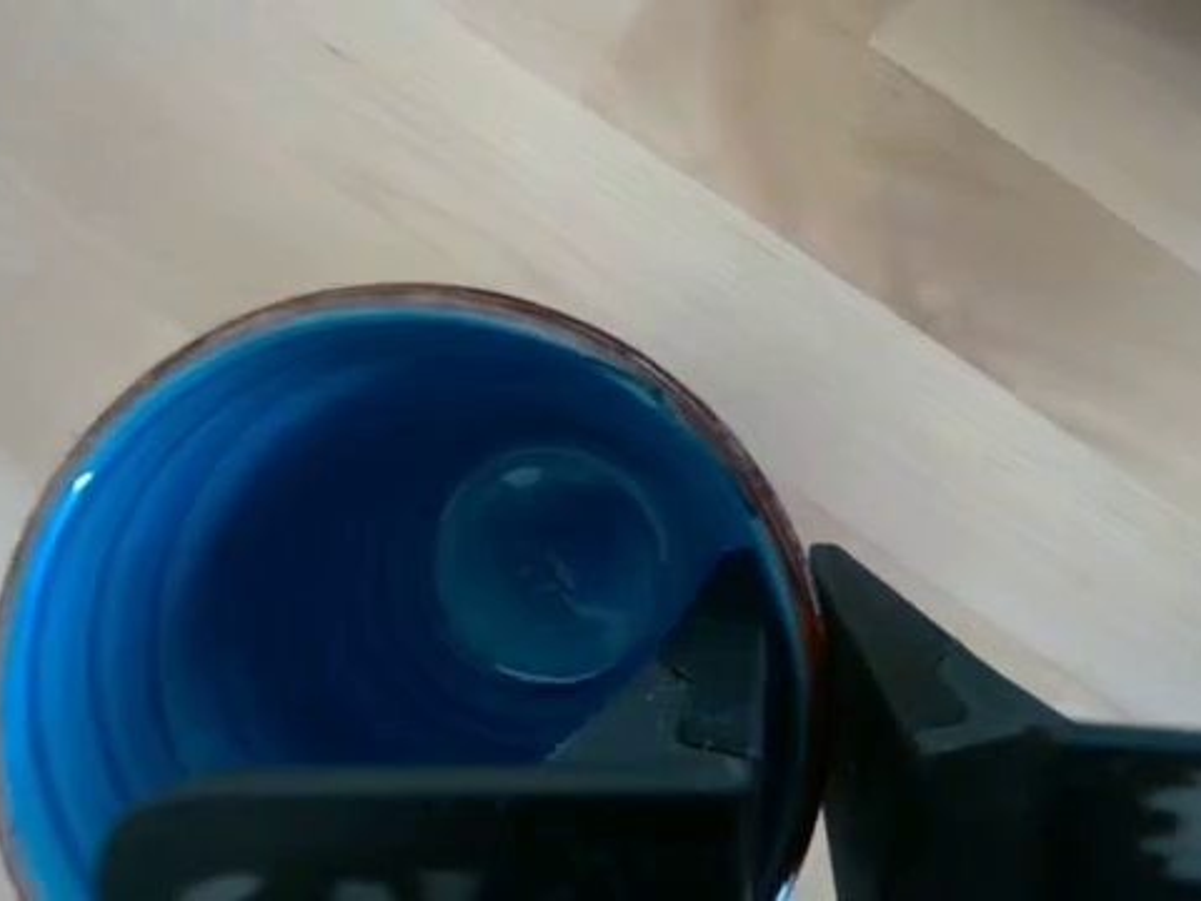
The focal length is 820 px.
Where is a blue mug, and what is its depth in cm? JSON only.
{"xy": [386, 524], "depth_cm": 13.6}
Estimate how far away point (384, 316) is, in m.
0.087
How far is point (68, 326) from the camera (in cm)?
18.2
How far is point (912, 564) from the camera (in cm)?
18.4
